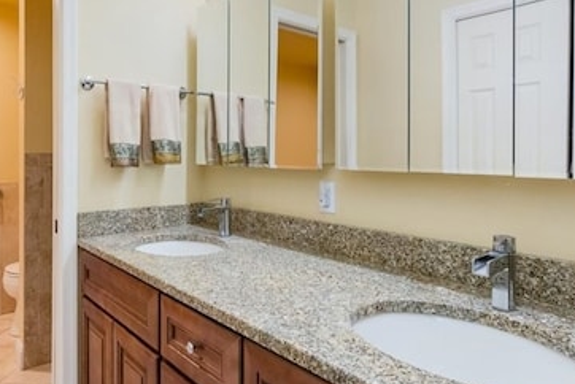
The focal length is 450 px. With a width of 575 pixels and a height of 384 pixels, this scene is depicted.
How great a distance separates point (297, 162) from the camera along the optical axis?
1.64 metres

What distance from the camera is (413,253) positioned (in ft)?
4.42

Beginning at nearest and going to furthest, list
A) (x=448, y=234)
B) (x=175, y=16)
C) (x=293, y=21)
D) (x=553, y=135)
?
(x=553, y=135) → (x=448, y=234) → (x=293, y=21) → (x=175, y=16)

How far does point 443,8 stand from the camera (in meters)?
1.23

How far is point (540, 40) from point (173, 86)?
56.9 inches

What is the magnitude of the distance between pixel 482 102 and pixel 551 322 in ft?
1.73

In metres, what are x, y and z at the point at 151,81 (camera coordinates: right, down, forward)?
(-0.62, -0.50, 1.95)

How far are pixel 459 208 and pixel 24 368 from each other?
2.37 meters

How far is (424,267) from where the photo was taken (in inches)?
52.2

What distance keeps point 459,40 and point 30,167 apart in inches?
87.1

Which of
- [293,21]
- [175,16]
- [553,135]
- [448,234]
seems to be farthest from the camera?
[175,16]

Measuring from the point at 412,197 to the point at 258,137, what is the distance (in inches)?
27.6

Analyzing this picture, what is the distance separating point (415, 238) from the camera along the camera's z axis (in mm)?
1351

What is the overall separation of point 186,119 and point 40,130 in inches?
36.9

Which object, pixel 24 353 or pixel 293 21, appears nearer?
pixel 293 21

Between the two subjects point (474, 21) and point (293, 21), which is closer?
point (474, 21)

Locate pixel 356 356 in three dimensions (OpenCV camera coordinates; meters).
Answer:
(0.11, 0.28, 0.80)

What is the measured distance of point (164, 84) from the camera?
197 cm

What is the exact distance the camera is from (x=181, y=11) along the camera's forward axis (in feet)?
6.68

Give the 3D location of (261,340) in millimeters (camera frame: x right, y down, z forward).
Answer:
(-56, 289, 904)

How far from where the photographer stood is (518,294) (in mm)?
1144

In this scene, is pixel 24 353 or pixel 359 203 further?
pixel 24 353

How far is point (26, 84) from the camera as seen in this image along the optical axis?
2254 millimetres
